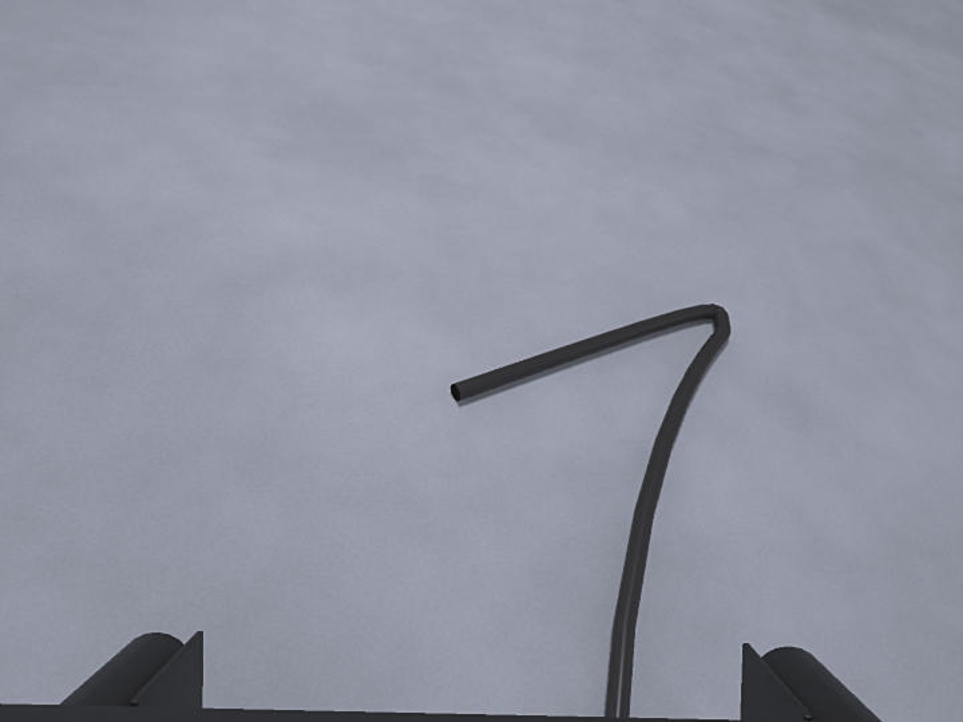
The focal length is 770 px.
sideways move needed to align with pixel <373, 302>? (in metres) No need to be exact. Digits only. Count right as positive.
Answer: -0.03
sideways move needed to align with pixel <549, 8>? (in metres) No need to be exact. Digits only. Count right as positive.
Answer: +0.04
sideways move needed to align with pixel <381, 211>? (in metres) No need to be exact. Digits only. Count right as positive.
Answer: -0.03
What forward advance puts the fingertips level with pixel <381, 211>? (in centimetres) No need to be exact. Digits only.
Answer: 14
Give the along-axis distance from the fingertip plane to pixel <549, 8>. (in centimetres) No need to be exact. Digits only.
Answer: 29
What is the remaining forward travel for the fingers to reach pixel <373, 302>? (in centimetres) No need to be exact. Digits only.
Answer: 11
